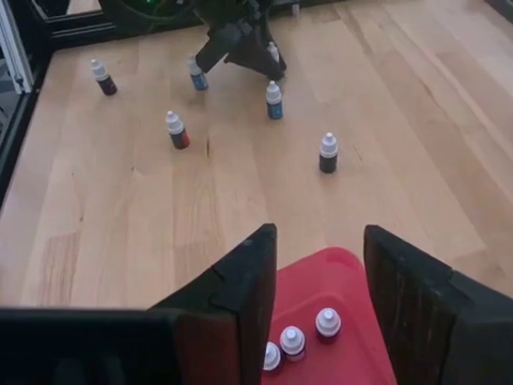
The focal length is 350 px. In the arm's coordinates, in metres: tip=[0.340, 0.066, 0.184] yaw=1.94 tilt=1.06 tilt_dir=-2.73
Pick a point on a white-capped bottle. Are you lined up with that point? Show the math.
White-capped bottle: pixel (293, 341)
Where the gripper would land if it went straight down: (322, 382)
Offset right in the picture ≈ -0.019 m
Offset up in the picture ≈ 0.018 m
Picture right, in the arm's axes = (cos(yaw), sin(yaw)) = (cos(1.94), sin(1.94)) = (-0.361, 0.933)
Picture up, in the arm's axes = (-sin(yaw), cos(yaw)) = (-0.933, -0.361)
Move = offset right · picture right + offset up · picture up = -0.019 · (-0.361, 0.933) + 0.018 · (-0.933, -0.361) = (-0.010, -0.024) m
Goal = tip + move = (0.340, 0.066) + (-0.010, -0.024) = (0.330, 0.042) m
Distance to move = √((-0.010)² + (-0.024)²) = 0.026 m
Lined up (within 0.02 m)? 0.026 ≥ 0.02, so no
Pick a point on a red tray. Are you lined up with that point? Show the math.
Red tray: pixel (322, 282)
Where the gripper would land if it went straight down: (322, 382)
Offset right in the picture ≈ 0.004 m
Offset up in the picture ≈ 0.067 m
Picture right, in the arm's axes = (cos(yaw), sin(yaw)) = (cos(1.94), sin(1.94)) = (-0.361, 0.933)
Picture up, in the arm's axes = (-sin(yaw), cos(yaw)) = (-0.933, -0.361)
Move = offset right · picture right + offset up · picture up = 0.004 · (-0.361, 0.933) + 0.067 · (-0.933, -0.361) = (-0.064, -0.020) m
Goal = tip + move = (0.340, 0.066) + (-0.064, -0.020) = (0.276, 0.046) m
Distance to move = √((-0.064)² + (-0.020)²) = 0.067 m
Lined up (within 0.02 m)? 0.067 ≥ 0.02, so no
